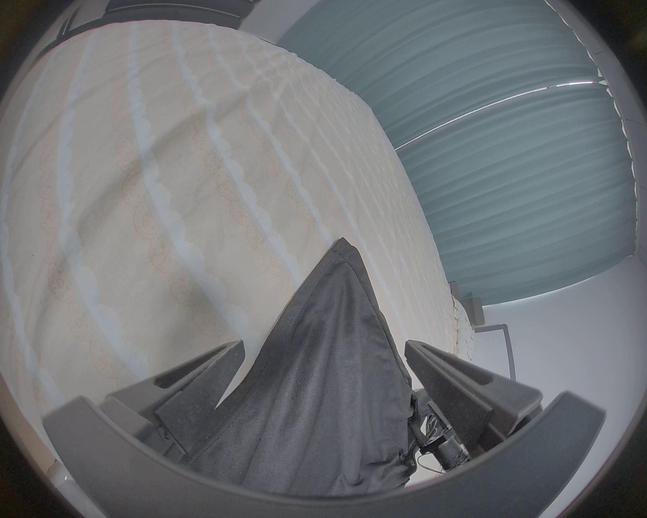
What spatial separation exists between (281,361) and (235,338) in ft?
0.15

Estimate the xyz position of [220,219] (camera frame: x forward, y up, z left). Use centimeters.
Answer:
(13.5, 3.4, 8.7)

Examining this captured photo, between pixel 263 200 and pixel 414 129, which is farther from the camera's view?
pixel 414 129

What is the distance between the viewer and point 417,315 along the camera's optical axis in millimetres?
436

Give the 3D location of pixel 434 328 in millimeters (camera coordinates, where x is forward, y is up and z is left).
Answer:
(568, -264, -422)

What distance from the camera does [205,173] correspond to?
13.0 cm

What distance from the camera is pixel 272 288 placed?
0.16 m

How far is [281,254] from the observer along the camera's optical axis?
0.568ft

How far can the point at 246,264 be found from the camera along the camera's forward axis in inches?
5.68

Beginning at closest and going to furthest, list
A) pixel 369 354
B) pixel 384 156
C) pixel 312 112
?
pixel 369 354
pixel 312 112
pixel 384 156

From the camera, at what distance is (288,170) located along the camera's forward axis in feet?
0.68

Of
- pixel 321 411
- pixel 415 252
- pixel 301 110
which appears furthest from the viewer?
pixel 415 252

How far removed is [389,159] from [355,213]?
582 millimetres

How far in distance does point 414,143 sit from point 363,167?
1.10 m

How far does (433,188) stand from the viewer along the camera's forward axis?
1.18 m

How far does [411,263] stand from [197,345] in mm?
535

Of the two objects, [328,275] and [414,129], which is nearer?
[328,275]

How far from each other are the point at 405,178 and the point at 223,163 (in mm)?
1005

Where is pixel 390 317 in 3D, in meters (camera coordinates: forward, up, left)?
(0.312, -0.113, -0.129)

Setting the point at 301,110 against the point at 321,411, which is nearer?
the point at 321,411

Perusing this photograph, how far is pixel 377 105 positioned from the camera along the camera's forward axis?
104.2cm

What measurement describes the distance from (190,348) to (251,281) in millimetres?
71

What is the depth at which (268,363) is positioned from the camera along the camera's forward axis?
131mm
